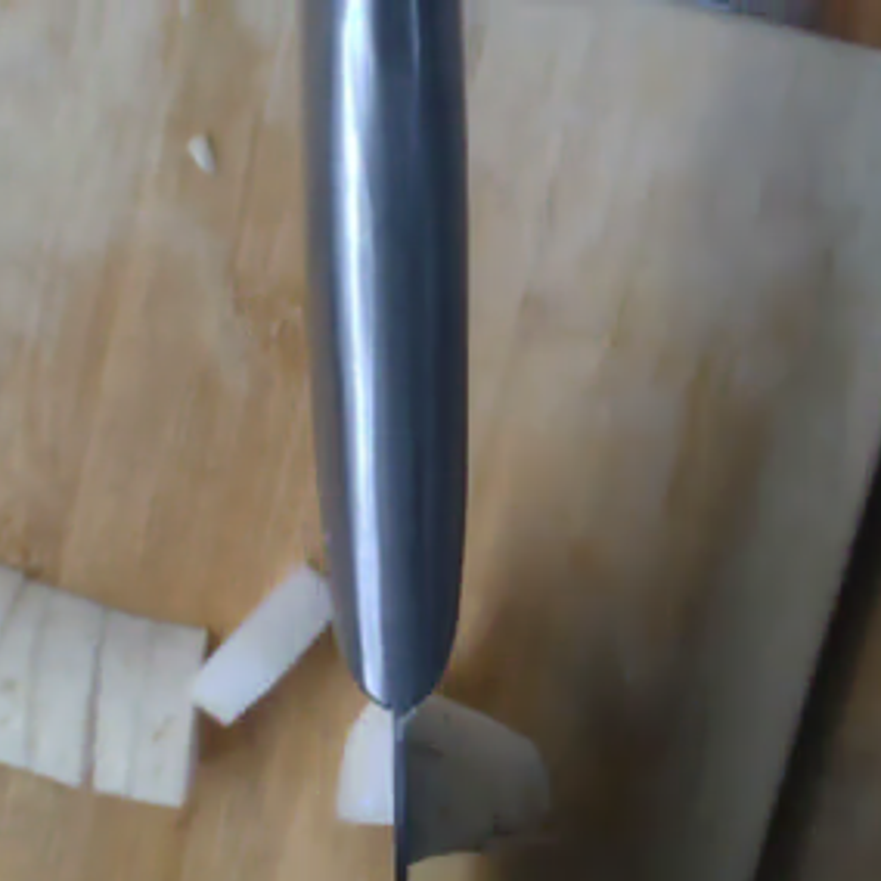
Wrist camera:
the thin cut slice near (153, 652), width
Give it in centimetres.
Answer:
Around 2.0 cm.
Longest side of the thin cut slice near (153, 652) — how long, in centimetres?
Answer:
Around 3.6 cm.
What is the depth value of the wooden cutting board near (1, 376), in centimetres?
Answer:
Around 28.8 cm.
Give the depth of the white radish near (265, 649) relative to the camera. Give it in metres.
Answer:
Around 0.284 m.
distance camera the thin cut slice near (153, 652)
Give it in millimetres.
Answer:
Around 284 mm.
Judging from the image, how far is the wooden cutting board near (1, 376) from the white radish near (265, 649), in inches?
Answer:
Around 3.1 in.
